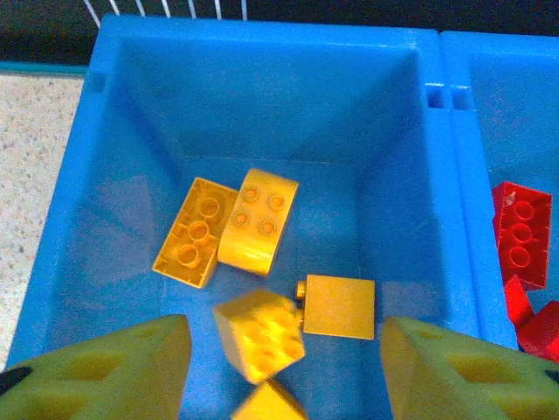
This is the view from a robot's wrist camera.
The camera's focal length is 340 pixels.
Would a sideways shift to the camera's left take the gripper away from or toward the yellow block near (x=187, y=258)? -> Toward.
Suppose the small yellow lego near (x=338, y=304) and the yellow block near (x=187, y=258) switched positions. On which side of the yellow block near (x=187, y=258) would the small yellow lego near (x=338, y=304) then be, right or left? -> Left.
